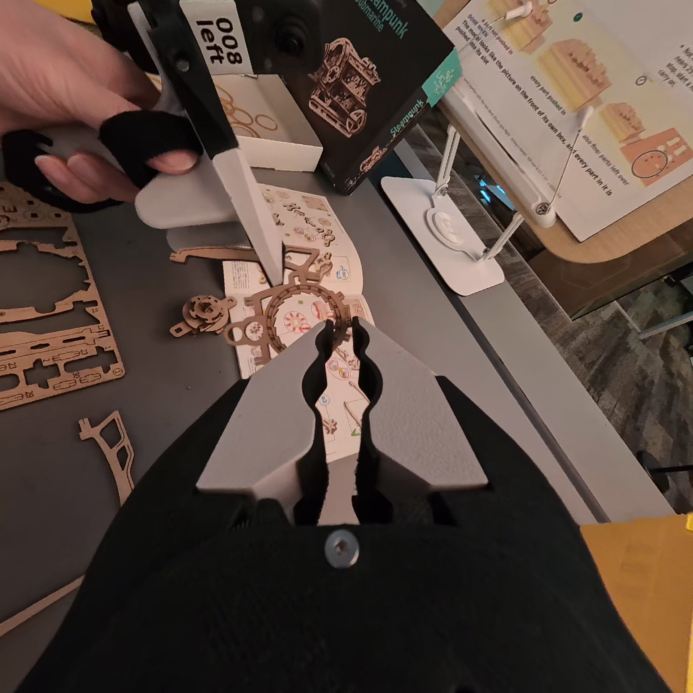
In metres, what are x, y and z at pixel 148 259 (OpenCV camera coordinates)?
(-0.156, -0.068, 0.228)

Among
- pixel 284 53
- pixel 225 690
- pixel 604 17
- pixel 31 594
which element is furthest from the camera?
pixel 604 17

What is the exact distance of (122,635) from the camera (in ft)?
0.14

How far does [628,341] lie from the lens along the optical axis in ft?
8.98

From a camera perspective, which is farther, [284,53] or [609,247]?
[609,247]

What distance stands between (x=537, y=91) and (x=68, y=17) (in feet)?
1.59

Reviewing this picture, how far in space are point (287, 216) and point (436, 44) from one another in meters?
0.22

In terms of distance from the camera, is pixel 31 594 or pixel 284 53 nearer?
pixel 31 594

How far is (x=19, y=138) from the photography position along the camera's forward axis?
144 mm

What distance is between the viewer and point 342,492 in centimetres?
21.7

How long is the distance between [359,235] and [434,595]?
0.37 metres

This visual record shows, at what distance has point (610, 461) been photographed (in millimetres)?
397

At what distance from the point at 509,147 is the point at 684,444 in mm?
3303

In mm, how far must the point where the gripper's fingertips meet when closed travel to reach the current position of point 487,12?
397

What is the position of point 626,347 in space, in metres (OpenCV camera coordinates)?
(2.554, 0.005, 2.649)

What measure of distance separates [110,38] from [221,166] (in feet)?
0.42

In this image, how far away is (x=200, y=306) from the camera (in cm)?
21.1

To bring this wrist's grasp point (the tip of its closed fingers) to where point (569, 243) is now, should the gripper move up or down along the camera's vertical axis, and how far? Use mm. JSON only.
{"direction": "up", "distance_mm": 90}

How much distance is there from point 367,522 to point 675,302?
20.642 feet

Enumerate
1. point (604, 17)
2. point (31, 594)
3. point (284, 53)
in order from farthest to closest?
1. point (604, 17)
2. point (284, 53)
3. point (31, 594)

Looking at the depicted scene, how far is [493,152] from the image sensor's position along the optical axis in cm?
30.2

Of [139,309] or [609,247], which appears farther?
[609,247]

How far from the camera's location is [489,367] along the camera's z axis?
36.7 cm

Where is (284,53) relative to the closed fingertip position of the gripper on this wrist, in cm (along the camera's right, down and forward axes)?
(-3.8, -17.3, 3.2)

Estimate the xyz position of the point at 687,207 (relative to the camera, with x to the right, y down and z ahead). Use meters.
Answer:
(0.291, -0.119, 0.248)

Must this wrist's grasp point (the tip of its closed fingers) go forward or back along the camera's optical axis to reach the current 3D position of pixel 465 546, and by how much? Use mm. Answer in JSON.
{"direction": "back", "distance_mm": 103}

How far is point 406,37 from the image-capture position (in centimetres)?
29.8
